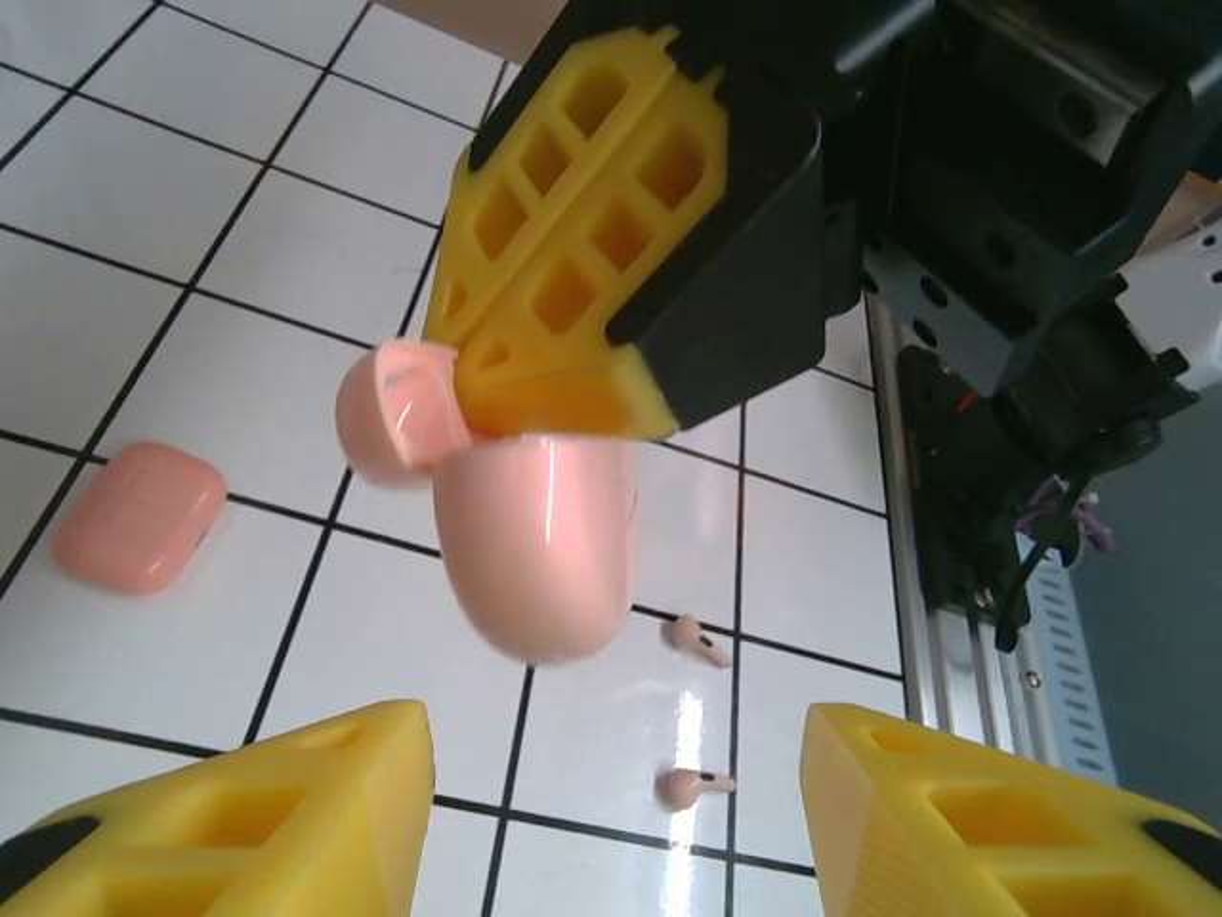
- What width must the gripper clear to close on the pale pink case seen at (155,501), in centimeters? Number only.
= 4.5
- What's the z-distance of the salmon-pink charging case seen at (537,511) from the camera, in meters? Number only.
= 0.096
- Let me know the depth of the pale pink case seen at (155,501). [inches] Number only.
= 11.3
